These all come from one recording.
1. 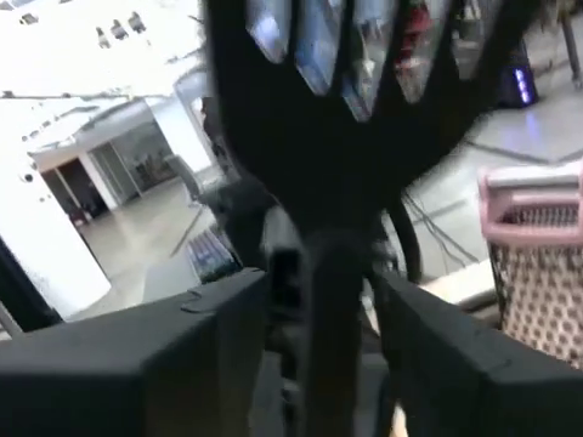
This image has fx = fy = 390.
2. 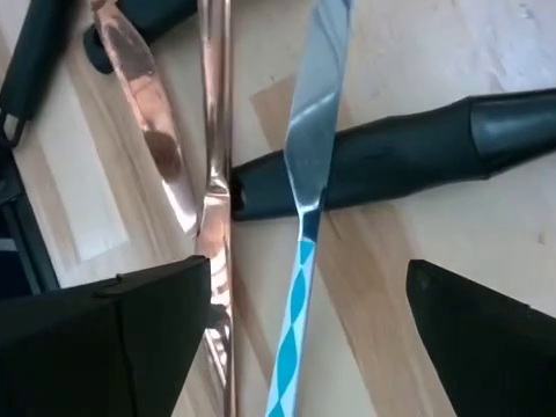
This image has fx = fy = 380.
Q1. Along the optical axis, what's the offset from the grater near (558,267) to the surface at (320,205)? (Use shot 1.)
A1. roughly -11.2 inches

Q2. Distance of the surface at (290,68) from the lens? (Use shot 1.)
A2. roughly 4.3 inches

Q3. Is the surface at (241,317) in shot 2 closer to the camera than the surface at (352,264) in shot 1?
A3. nope

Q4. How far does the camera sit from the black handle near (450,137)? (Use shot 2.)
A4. roughly 5.0 inches

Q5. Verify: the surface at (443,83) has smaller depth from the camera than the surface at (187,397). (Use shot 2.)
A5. yep

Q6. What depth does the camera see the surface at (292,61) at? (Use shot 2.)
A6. roughly 6.5 inches

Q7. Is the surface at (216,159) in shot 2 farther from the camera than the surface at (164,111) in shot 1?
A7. nope

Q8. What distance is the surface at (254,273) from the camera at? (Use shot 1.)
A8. roughly 3.9 inches

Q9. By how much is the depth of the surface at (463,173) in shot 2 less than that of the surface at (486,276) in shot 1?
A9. 22.5 inches

